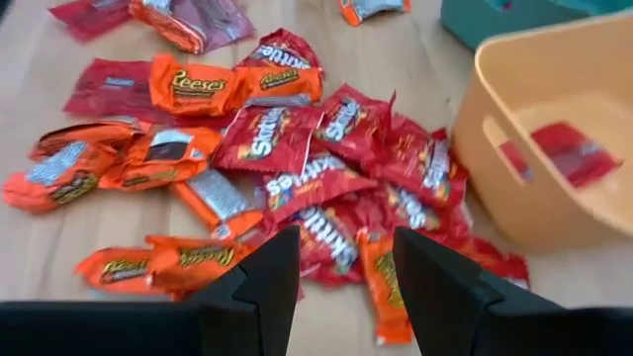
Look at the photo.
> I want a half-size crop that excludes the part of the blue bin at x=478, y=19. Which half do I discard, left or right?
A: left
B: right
B
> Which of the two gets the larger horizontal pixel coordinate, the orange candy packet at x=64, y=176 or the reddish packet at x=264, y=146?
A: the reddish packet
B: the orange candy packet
A
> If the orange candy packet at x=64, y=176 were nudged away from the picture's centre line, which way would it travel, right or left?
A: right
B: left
B
